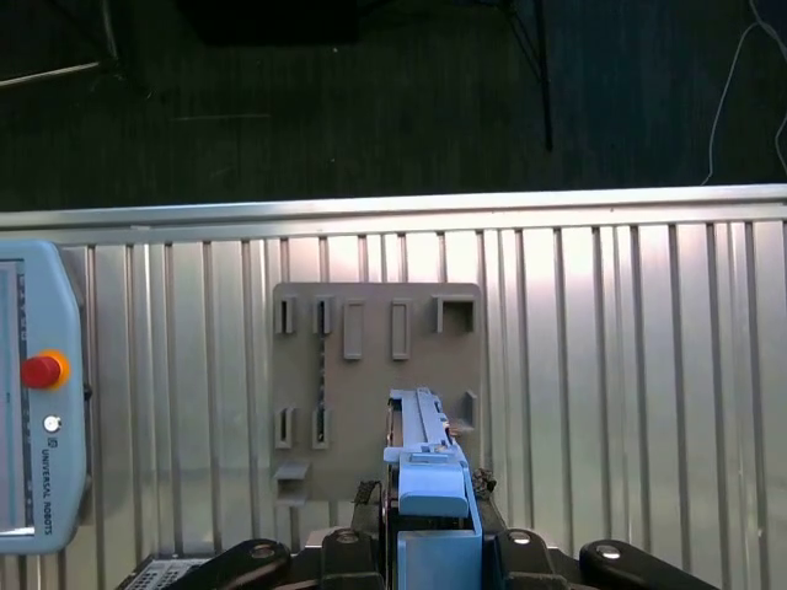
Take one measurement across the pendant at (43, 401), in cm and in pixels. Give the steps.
Physical size ≈ 28.9 cm
Opposite edges: (43, 241), (43, 553)
Size in pixels = 553 - 241 = 312 px
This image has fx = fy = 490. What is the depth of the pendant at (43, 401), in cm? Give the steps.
Distance from the camera = focal length * physical size / size in pixels = 490 * 28.9 / 312 = 45.4 cm
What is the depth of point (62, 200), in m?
1.31
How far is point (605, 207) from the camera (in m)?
0.49
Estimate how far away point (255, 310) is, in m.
0.49
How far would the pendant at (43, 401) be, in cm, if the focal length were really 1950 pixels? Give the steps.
Distance from the camera = focal length * physical size / size in pixels = 1950 * 28.9 / 312 = 180.6 cm
